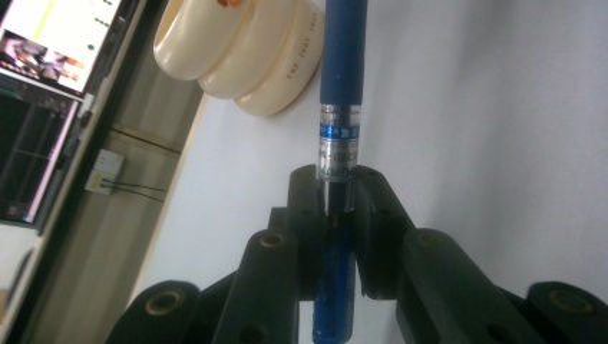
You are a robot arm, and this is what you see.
point (66, 221) camera distance: 1.200 m
depth reading for point (179, 228): 0.337 m
camera-to-point (23, 303) distance: 1.146 m
point (182, 58) camera depth: 0.200 m
Euclidean distance point (179, 228) to point (23, 303): 1.286 m
